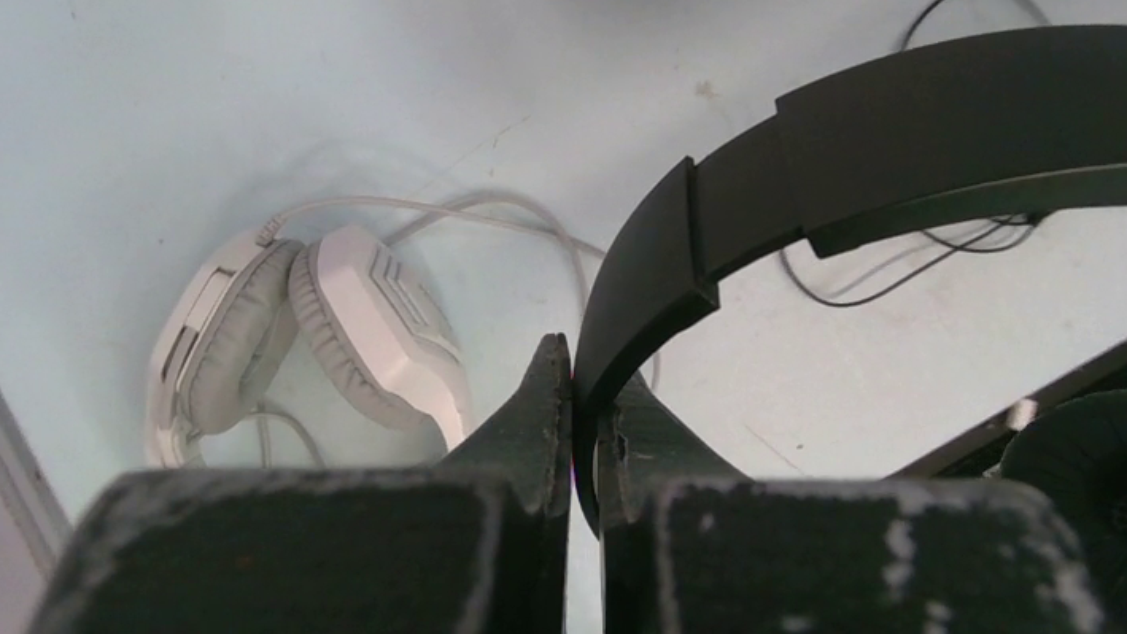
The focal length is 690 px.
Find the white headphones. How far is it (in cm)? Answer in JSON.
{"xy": [274, 288], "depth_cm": 35.8}
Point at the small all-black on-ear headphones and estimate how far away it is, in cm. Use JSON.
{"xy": [1051, 118], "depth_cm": 6.9}
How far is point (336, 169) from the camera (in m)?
0.444
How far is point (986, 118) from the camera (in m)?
0.071
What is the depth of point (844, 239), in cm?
7.3
